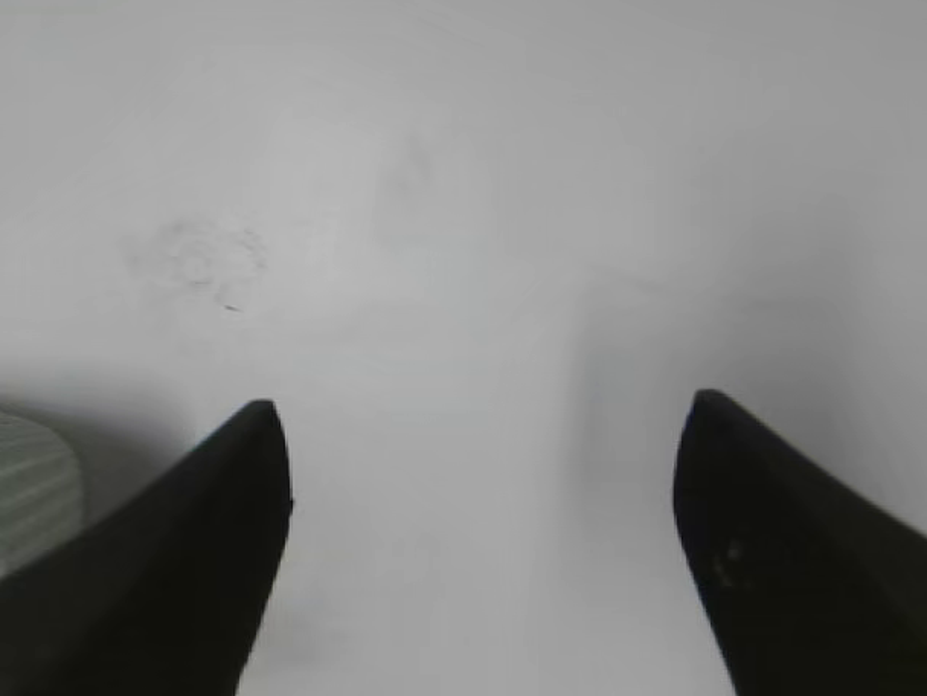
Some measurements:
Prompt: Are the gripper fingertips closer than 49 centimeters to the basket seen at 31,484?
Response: yes

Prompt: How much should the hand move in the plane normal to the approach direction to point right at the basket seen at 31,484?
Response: left 19.7 centimeters and down 13.8 centimeters

